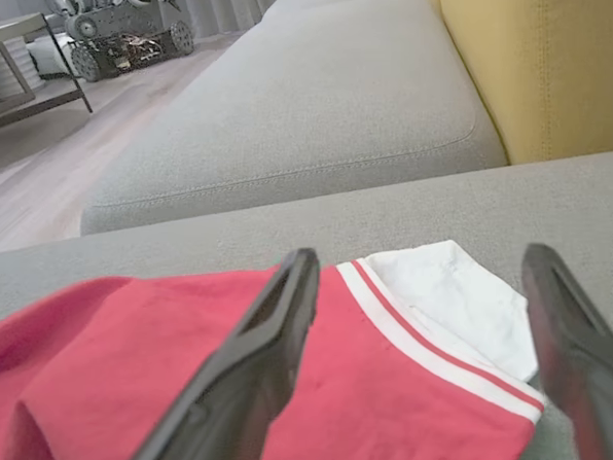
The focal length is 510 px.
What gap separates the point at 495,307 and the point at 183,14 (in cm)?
361.1

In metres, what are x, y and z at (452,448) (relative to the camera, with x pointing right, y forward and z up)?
(0.059, 0.200, -0.090)

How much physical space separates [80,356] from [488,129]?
1.750ft

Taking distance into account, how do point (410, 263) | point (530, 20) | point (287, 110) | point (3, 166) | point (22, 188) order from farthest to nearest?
point (3, 166)
point (22, 188)
point (287, 110)
point (530, 20)
point (410, 263)

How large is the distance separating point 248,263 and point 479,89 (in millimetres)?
558

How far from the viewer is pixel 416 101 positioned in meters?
0.68

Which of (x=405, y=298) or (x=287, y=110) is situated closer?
(x=405, y=298)

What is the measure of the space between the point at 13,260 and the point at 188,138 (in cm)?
28.9

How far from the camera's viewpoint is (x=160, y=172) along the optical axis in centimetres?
70.1

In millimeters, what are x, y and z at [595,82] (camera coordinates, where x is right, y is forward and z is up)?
(289, 464, 150)

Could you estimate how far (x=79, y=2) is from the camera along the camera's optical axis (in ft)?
11.46

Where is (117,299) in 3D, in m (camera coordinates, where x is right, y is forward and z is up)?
(-0.104, 0.313, -0.039)

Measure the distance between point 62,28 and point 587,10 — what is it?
3.80 m

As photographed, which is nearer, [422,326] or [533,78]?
[422,326]

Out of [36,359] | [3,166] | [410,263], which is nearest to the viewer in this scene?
[410,263]

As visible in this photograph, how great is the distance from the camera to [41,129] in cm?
259.5

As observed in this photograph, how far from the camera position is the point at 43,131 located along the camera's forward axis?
2551 mm

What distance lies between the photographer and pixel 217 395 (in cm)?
7.8

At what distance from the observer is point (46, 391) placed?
0.24 metres

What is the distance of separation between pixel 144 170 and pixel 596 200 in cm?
56.7

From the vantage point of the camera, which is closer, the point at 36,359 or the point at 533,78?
the point at 36,359

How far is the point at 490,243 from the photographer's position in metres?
0.33

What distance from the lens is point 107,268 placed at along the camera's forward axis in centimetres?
45.0
